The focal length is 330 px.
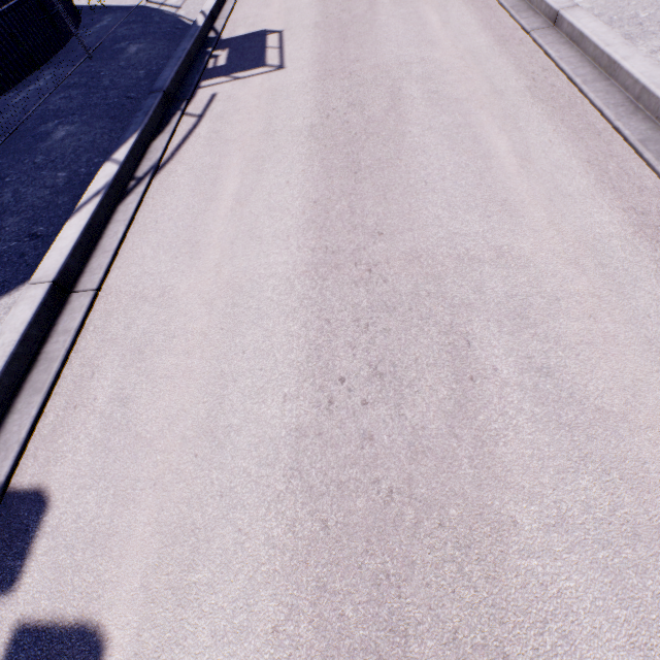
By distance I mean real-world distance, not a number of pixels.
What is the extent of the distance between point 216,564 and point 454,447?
6.29ft

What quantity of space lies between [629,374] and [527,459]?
1099 millimetres

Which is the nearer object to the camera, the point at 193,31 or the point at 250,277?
the point at 250,277

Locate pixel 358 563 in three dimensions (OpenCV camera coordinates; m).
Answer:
(0.19, 1.56, 2.21)

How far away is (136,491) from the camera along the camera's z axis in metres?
2.70

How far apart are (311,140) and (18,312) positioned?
4505mm

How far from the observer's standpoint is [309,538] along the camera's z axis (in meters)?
2.33

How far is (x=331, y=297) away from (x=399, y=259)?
34.0 inches

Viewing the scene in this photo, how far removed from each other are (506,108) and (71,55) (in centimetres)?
1234

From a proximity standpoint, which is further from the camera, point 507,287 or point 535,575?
point 507,287

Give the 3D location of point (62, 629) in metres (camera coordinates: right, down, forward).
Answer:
(-1.85, 2.07, 2.28)

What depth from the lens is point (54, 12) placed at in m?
9.73

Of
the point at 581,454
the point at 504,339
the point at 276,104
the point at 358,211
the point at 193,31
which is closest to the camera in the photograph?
the point at 581,454

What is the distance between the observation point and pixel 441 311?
314 cm

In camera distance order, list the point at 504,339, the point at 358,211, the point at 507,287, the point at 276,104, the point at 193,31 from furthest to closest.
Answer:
the point at 193,31
the point at 276,104
the point at 358,211
the point at 507,287
the point at 504,339

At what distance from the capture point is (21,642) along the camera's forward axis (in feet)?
7.46

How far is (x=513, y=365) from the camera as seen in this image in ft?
9.04

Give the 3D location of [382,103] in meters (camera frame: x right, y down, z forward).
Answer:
(0.86, -3.75, 5.47)

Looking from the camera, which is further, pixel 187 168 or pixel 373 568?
pixel 187 168

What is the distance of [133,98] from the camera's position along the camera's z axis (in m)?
7.72

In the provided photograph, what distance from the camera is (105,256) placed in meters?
4.34

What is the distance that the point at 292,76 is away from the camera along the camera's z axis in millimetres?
6633

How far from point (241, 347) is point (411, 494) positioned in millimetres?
2014
